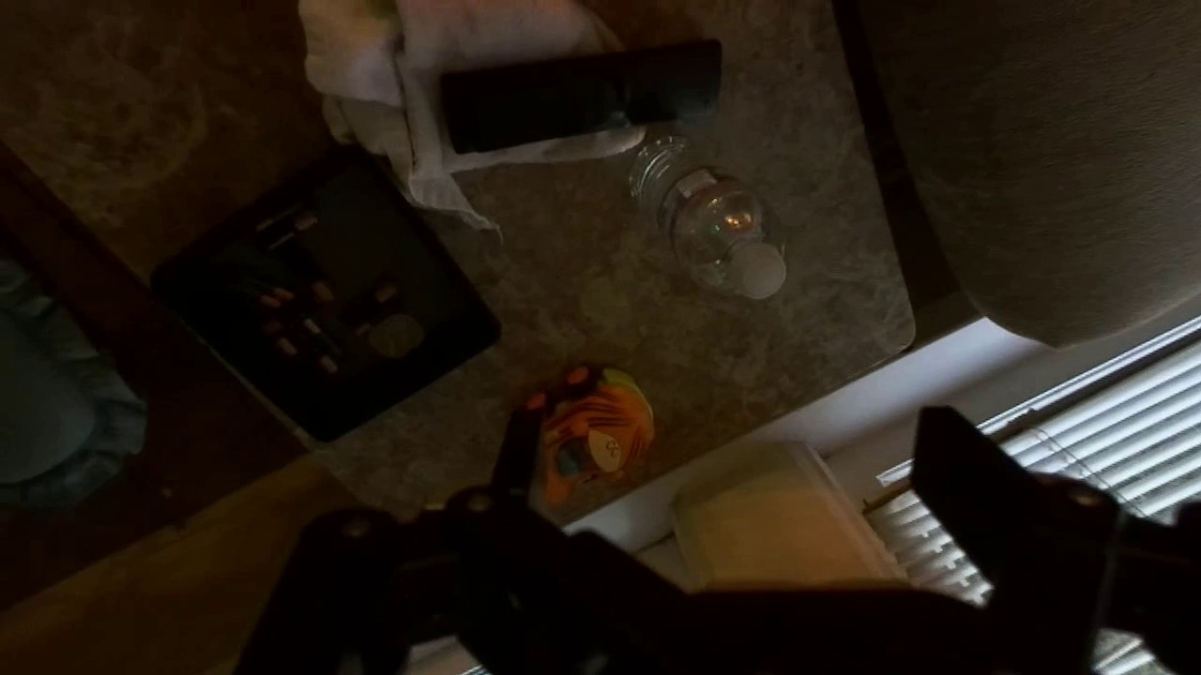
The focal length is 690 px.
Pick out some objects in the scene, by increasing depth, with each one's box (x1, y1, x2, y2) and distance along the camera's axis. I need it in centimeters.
- clear bottle: [629, 136, 786, 299]; 38.5 cm
- white cloth: [299, 0, 644, 229]; 39.2 cm
- black tray: [151, 150, 499, 441]; 51.2 cm
- orange plush toy: [540, 367, 654, 504]; 56.7 cm
- window blind: [868, 342, 1201, 675]; 65.1 cm
- gray ruffled cushion: [0, 252, 145, 507]; 66.4 cm

